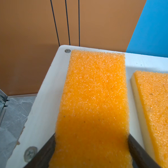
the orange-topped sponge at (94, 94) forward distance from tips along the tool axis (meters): 0.02
